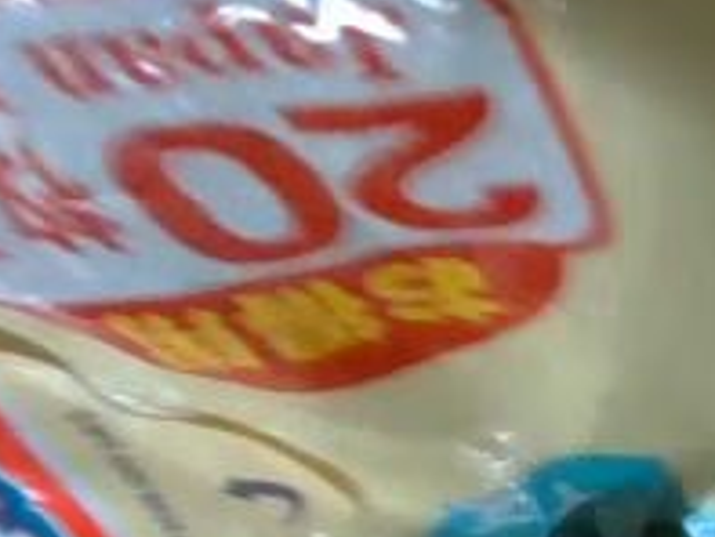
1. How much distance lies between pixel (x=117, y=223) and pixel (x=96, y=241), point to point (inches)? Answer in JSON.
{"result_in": 0.1}
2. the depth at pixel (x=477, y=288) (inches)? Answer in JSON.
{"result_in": 3.4}
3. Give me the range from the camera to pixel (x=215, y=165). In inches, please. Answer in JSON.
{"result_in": 3.2}
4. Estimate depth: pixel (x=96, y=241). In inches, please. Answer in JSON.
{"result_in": 3.4}
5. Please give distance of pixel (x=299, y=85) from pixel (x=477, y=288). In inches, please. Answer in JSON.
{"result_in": 0.8}
